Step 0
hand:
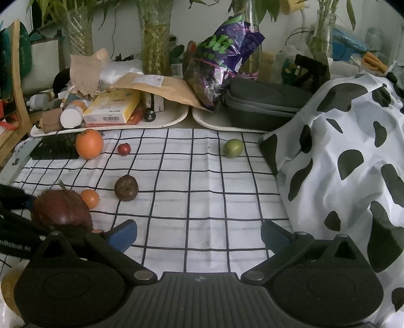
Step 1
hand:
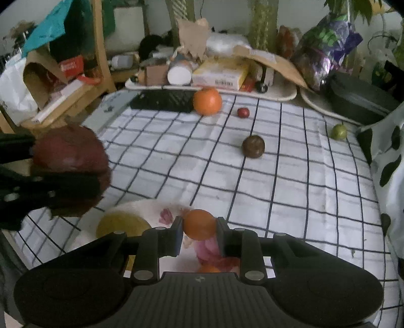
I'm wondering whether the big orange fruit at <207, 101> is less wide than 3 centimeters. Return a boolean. false
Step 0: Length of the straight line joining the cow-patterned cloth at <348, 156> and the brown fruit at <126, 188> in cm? 29.8
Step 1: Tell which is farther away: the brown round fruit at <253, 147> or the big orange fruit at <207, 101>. big orange fruit
